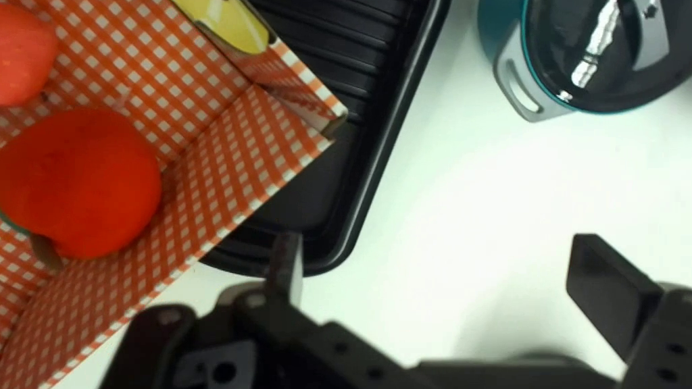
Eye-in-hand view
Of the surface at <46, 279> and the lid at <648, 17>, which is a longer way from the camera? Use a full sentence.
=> Of the surface at <46, 279> and the lid at <648, 17>, the one sitting further away is the surface at <46, 279>.
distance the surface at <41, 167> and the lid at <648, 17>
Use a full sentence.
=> The Euclidean distance from the surface at <41, 167> to the lid at <648, 17> measures 31cm.
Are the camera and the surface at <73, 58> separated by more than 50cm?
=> no
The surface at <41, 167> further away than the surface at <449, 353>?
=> no
